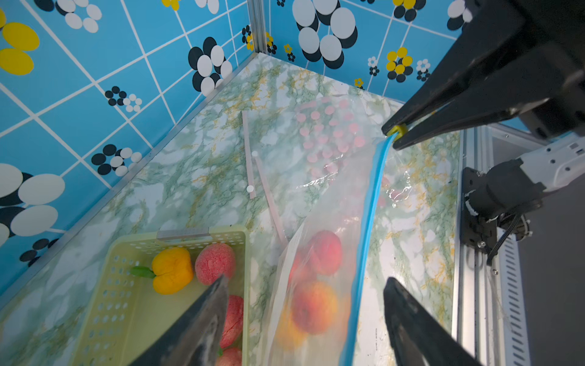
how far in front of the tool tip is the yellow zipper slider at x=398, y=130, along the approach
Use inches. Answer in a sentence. Projected onto the approach axis, the distance from the fingertips to the yellow zipper slider at x=398, y=130 comes to 3 in.
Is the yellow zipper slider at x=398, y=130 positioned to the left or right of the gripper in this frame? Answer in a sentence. The yellow zipper slider at x=398, y=130 lies to the gripper's right.
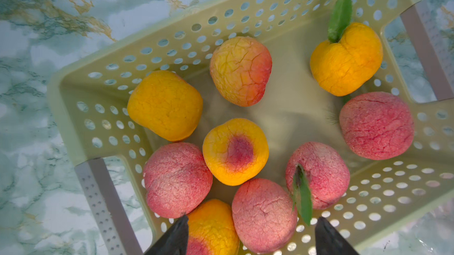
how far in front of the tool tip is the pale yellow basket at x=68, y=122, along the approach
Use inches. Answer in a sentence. Projected onto the approach axis, the distance from the fingertips to the pale yellow basket at x=68, y=122 comes to 2 in.
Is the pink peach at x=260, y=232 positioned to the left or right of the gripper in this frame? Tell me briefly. The pink peach at x=260, y=232 lies to the gripper's right.
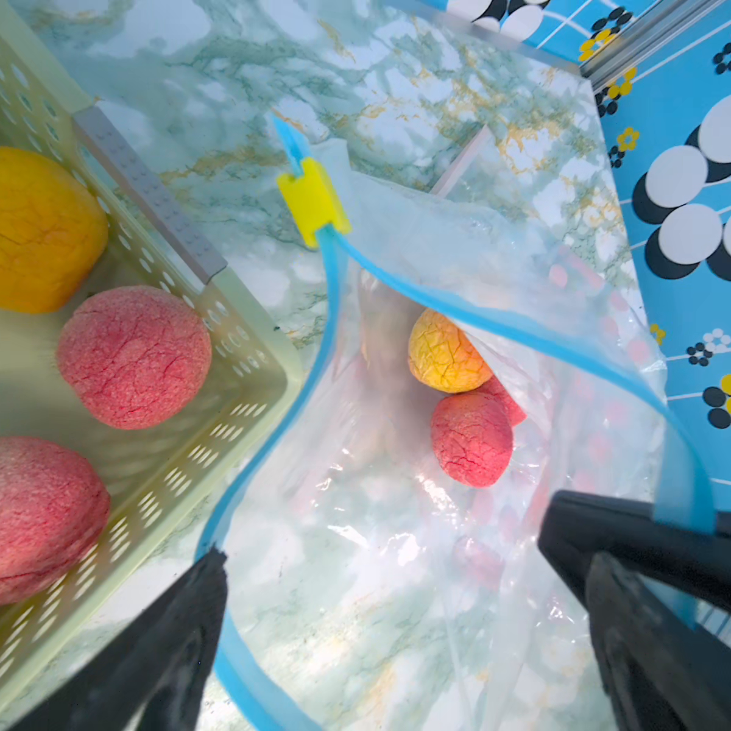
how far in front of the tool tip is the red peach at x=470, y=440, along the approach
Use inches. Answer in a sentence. Projected onto the approach axis, the distance from the fingertips to the red peach at x=470, y=440 comes to 6 in.
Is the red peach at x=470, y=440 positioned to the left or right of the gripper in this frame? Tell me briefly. The red peach at x=470, y=440 lies to the gripper's right.
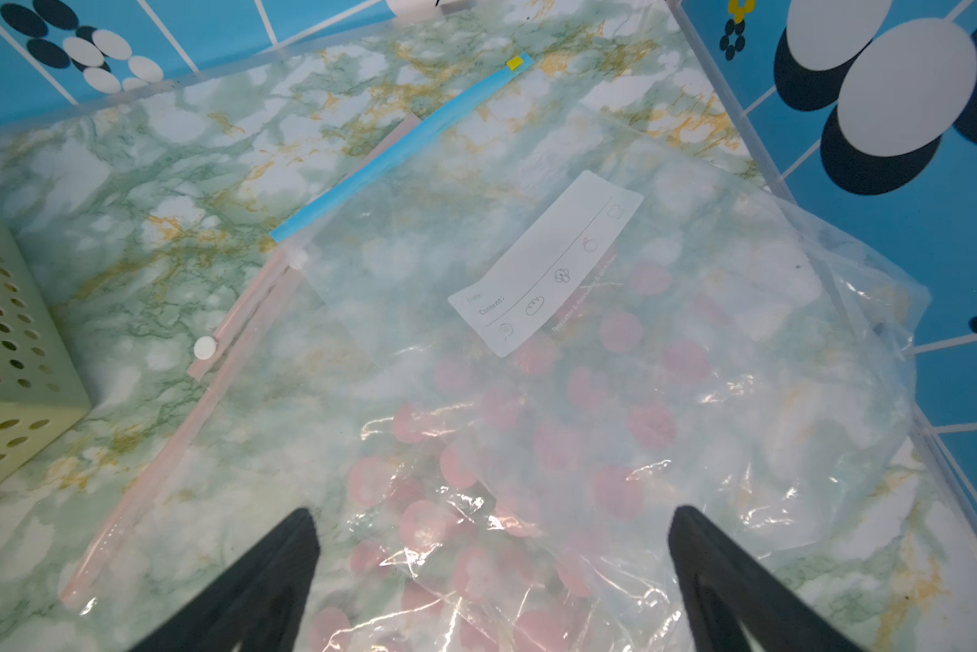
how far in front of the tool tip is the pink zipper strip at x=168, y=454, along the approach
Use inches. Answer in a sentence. Projected onto the approach axis, the distance from the fingertips to the pink zipper strip at x=168, y=454 comes to 5 in.
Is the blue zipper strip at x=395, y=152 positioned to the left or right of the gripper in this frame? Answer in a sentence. The blue zipper strip at x=395, y=152 lies to the gripper's left.
